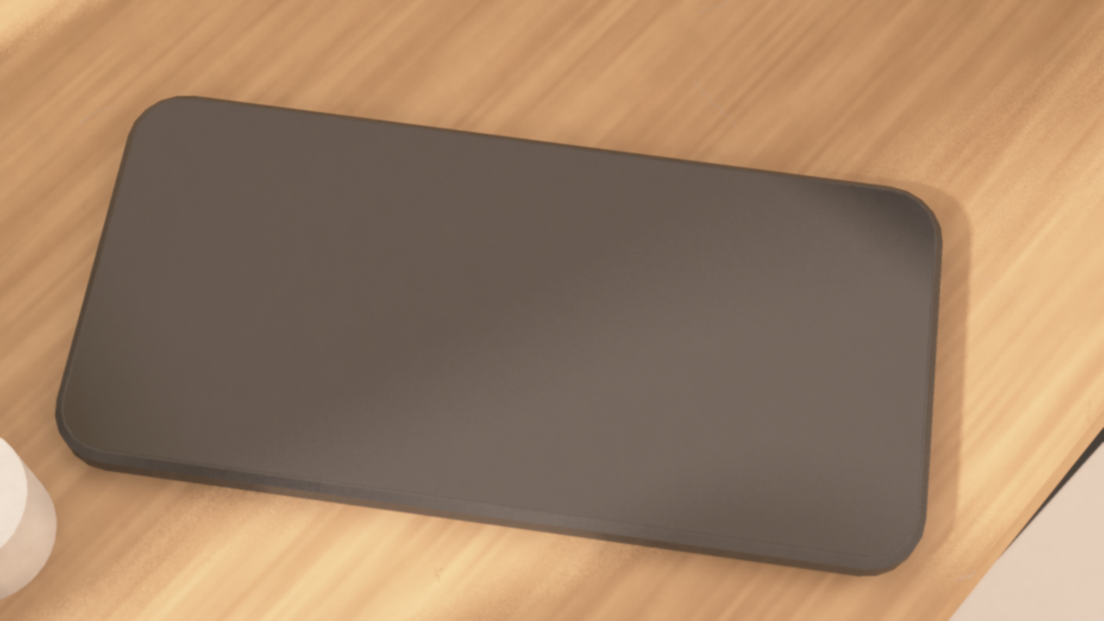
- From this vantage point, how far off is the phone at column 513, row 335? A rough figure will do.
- 332 mm.
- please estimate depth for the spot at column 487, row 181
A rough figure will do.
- That's 345 mm.
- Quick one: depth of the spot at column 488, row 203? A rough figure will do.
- The depth is 343 mm.
